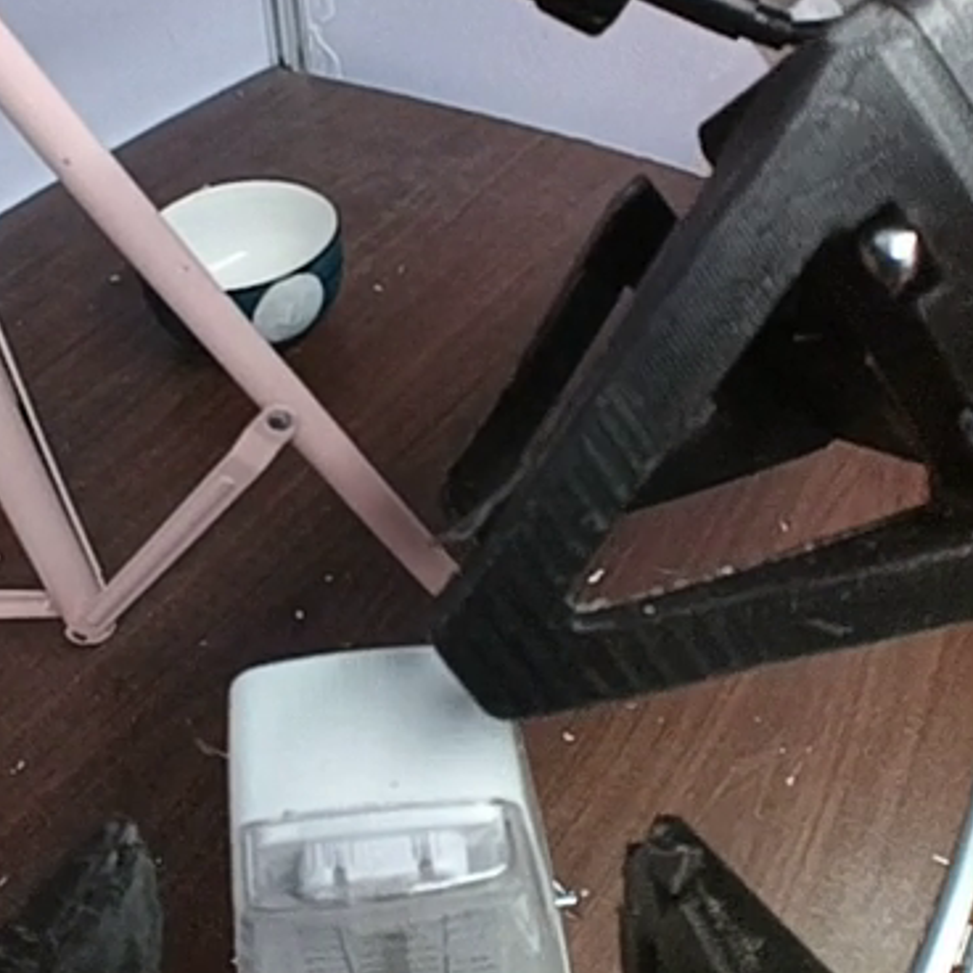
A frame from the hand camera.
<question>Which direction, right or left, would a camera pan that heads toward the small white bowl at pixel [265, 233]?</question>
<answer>left</answer>
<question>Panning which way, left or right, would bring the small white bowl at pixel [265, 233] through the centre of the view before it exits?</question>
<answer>left</answer>
